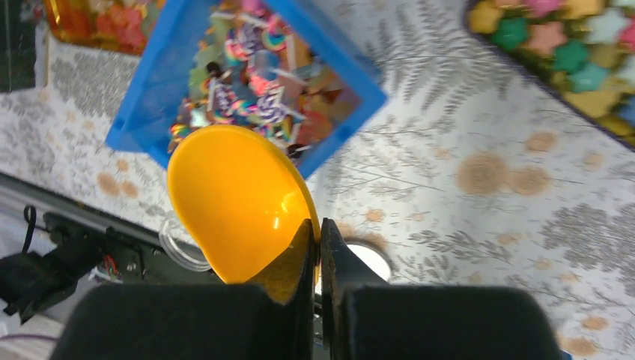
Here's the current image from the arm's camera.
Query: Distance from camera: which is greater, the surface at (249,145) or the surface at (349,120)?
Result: surface at (349,120)
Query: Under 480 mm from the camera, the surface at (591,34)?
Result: Yes.
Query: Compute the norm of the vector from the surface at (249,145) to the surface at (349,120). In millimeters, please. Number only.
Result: 93
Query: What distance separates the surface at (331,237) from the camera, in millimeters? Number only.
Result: 111
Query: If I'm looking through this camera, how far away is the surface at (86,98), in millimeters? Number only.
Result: 420
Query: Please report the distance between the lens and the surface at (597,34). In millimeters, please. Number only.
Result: 228
